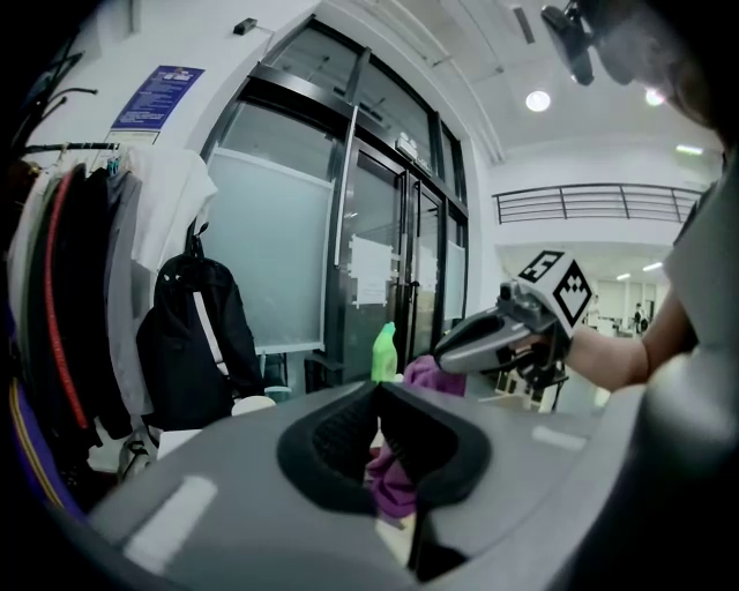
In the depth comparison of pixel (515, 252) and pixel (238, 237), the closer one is pixel (238, 237).
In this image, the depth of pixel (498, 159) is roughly 3.41 m.
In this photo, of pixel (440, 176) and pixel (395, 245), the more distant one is pixel (440, 176).
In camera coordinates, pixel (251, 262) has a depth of 0.91 m.
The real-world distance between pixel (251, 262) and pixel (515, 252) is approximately 5.24 m.
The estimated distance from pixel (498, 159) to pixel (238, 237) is 5.89 m.
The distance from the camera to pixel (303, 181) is 1.07 m.
